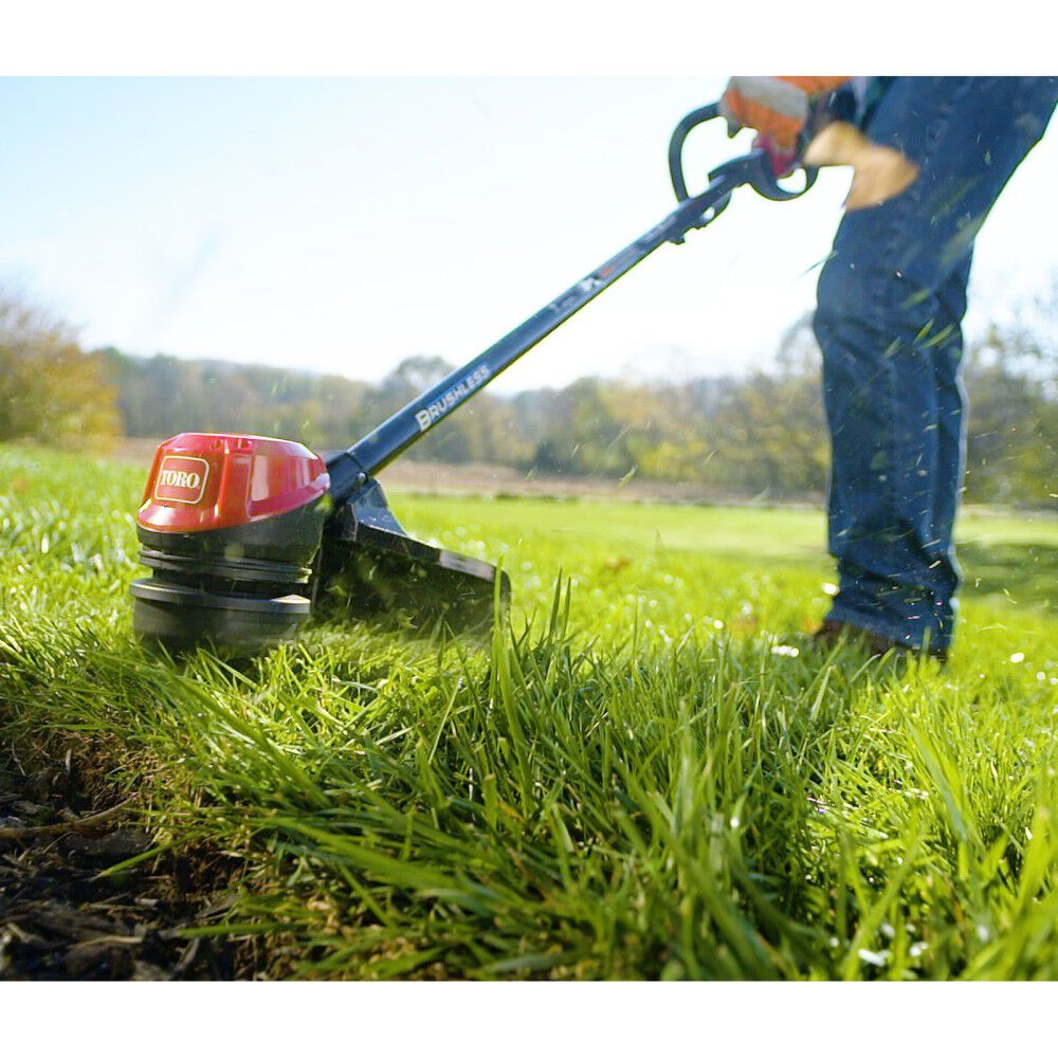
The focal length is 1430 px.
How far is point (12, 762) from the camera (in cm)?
113.2
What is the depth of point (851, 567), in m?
1.494
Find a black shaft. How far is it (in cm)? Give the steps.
Location: (518, 343)
Edges: (331, 486), (747, 168)
Span in pixels = √((747 - 331)² + (486 - 168)²) = 524 px
Real span ≈ 47.8 cm
Distance from the camera = focal length × real span / span in pixels = 1430 × 47.8 / 524 = 130.4 cm
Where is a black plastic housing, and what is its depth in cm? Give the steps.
Location: (229, 581)
Edges: (133, 610), (315, 553)
Span in pixels = √((315 - 133)² + (610 - 553)²) = 191 px
Real span ≈ 15.2 cm
Distance from the camera = focal length × real span / span in pixels = 1430 × 15.2 / 191 = 113.8 cm
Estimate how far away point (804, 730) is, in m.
1.092
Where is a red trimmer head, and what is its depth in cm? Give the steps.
Location: (227, 540)
Edges: (189, 643), (263, 438)
Span in pixels = √((263 - 189)² + (643 - 438)²) = 218 px
Real span ≈ 17.3 cm
Distance from the camera = focal length × real span / span in pixels = 1430 × 17.3 / 218 = 113.5 cm
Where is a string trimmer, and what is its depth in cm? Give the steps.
Location: (338, 508)
Edges: (142, 635), (808, 169)
Span in pixels = √((808 - 142)² + (635 - 169)²) = 813 px
Real span ≈ 66.1 cm
Distance from the camera = focal length × real span / span in pixels = 1430 × 66.1 / 813 = 116.3 cm
